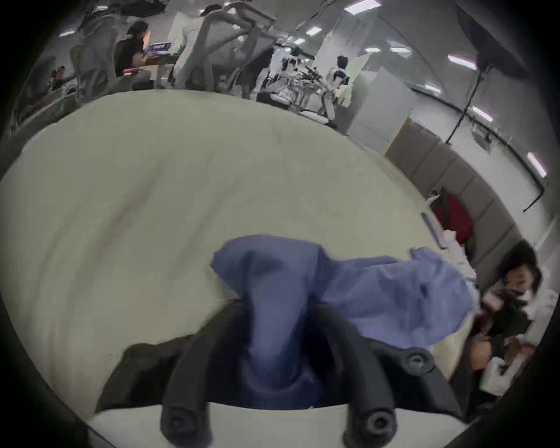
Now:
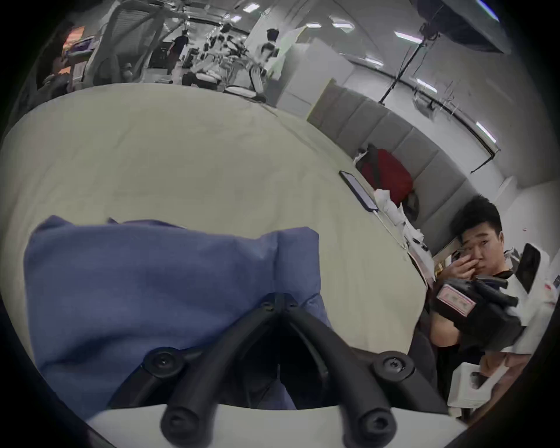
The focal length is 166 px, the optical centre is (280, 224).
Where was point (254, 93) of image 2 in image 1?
[326, 119]
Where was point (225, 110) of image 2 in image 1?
[339, 146]
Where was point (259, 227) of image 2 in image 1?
[405, 252]
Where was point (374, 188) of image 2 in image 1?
[444, 229]
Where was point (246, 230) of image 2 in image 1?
[401, 253]
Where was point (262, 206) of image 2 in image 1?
[401, 238]
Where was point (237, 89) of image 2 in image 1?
[311, 114]
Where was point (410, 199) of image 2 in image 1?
[469, 240]
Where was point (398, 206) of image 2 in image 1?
[461, 246]
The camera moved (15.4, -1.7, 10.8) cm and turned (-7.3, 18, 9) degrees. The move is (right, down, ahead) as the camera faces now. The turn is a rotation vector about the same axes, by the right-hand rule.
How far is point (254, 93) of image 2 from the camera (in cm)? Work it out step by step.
Same point in image 1: (326, 119)
Lens distortion: too large to triangulate
Depth ≈ 205.4 cm
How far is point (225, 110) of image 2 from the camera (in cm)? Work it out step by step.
Same point in image 1: (339, 146)
Lens distortion: too large to triangulate
Depth ≈ 40.1 cm
